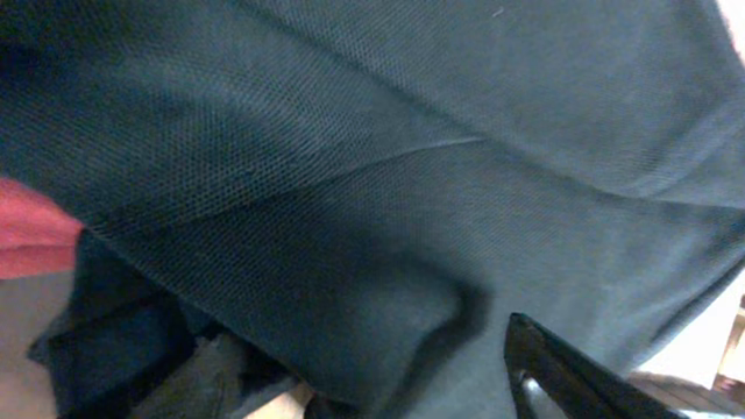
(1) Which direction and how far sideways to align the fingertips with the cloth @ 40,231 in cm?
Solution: left: 6.6 cm
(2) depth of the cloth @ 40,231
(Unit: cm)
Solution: 7.5 cm
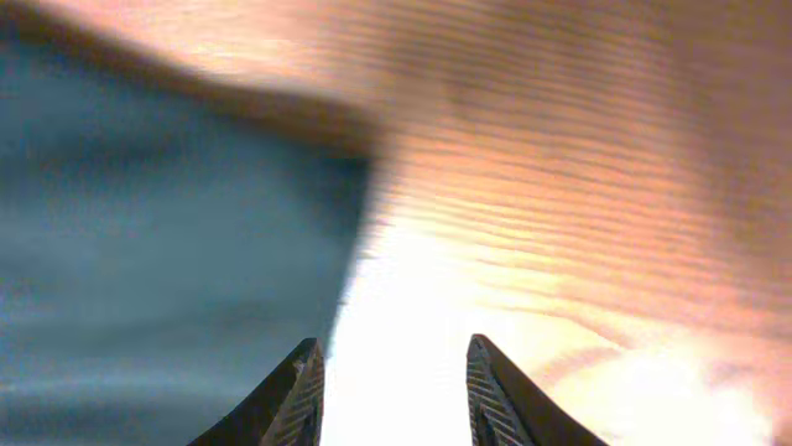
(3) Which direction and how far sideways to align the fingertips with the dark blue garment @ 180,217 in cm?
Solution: left: 8.4 cm
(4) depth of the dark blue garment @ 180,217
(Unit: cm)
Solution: 15.8 cm
